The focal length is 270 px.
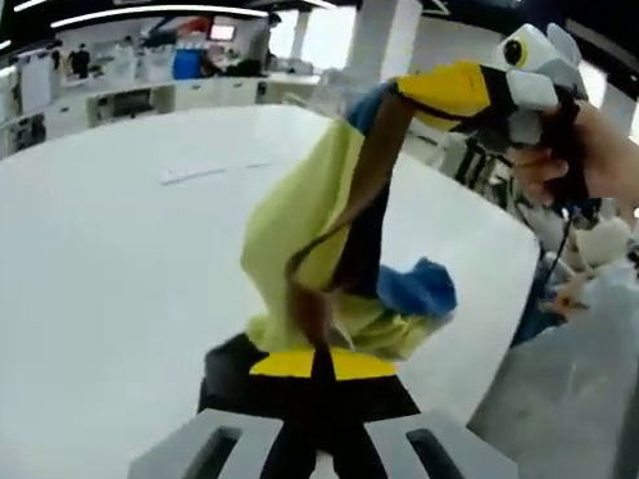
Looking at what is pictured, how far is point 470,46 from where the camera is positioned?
3.303 meters

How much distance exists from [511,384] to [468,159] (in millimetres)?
873

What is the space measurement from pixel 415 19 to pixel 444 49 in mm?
820

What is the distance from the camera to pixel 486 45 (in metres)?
3.083

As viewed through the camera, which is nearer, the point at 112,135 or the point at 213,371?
the point at 213,371

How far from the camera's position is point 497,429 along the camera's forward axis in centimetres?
19.3

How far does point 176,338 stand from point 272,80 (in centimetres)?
271.6

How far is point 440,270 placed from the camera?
0.326 m

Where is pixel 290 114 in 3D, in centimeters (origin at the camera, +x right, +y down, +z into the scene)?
(-12.0, -51.2, 103.6)

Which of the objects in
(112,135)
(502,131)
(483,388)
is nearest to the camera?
(502,131)

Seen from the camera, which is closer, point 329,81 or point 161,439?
point 161,439

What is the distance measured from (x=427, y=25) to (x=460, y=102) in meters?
5.639

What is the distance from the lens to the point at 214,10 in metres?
4.996

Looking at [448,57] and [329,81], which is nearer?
[329,81]

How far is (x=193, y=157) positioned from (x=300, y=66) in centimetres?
435.8

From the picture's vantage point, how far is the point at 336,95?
235.6 cm

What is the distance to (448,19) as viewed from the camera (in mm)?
3321

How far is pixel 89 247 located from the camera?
0.920ft

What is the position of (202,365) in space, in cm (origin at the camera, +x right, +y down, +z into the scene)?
(-10.6, 11.4, 21.2)

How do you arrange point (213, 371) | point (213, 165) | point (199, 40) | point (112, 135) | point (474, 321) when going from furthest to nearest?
point (199, 40), point (112, 135), point (213, 165), point (474, 321), point (213, 371)

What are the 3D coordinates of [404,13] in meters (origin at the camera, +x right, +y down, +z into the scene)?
(1.353, -3.576, 3.048)

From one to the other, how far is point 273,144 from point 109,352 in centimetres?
62.7

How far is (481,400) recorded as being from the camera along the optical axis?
0.217m
